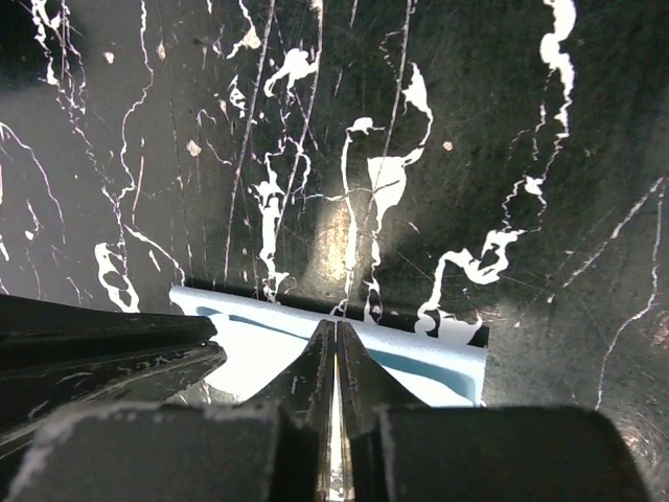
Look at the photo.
What's the range from the camera to the spot at pixel x=506, y=313? Reply in plain English.
=> Seen from the camera, the spot at pixel x=506, y=313 lies at a depth of 14.6 cm.
So how far away from us is the spot at pixel x=628, y=78 in this picture? Reply in plain English.
=> The spot at pixel x=628, y=78 sits 10.4 cm from the camera.
Straight-line distance, the spot at pixel x=240, y=155 to the spot at pixel x=506, y=313? Reply in plain English.
=> The distance of the spot at pixel x=240, y=155 from the spot at pixel x=506, y=313 is about 11.5 cm.
Where along the depth axis is the spot at pixel x=307, y=227, counting from the camera? Reply in plain English.
=> The camera depth at the spot at pixel x=307, y=227 is 16.2 cm.
How far is the spot at pixel x=493, y=168 from where the picture was taken? Reply in plain English.
=> The range from the camera to the spot at pixel x=493, y=168 is 12.6 cm.
Find the depth of the spot at pixel x=240, y=155. Reply in plain English.
=> The spot at pixel x=240, y=155 lies at roughly 15.9 cm from the camera.
Say the depth of the spot at pixel x=445, y=322. Reply in plain English.
=> The picture puts the spot at pixel x=445, y=322 at a depth of 15.7 cm.
